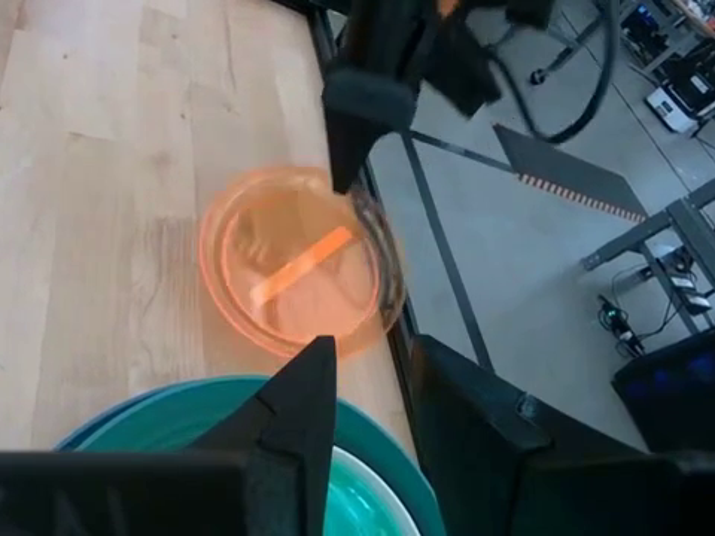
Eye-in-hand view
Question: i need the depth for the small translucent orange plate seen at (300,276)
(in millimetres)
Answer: Approximately 392 millimetres.

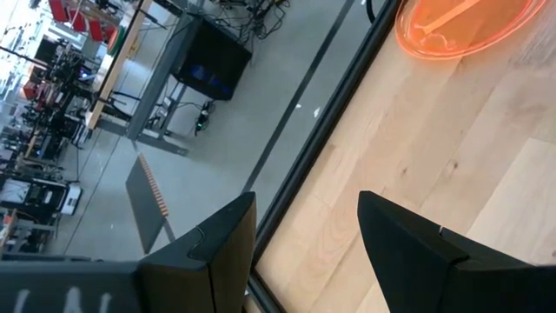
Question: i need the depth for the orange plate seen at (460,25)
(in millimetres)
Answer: Approximately 324 millimetres.

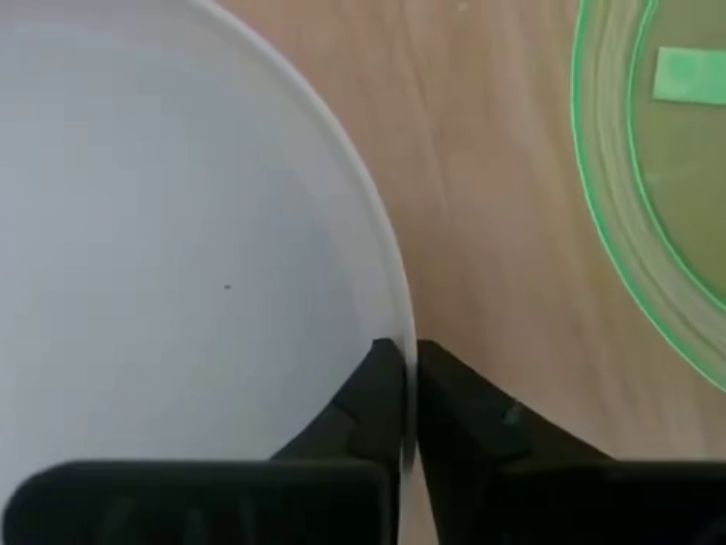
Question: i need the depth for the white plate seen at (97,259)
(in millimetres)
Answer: Approximately 117 millimetres.

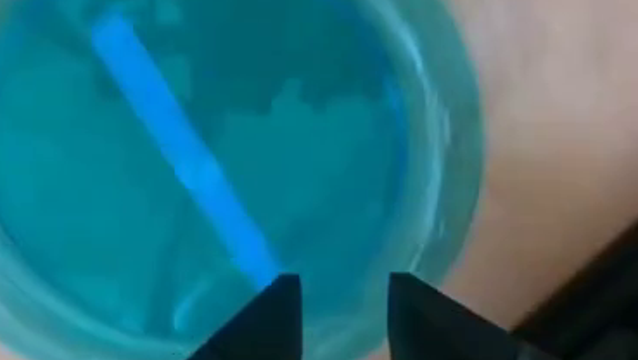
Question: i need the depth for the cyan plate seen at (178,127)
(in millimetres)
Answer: Approximately 159 millimetres.

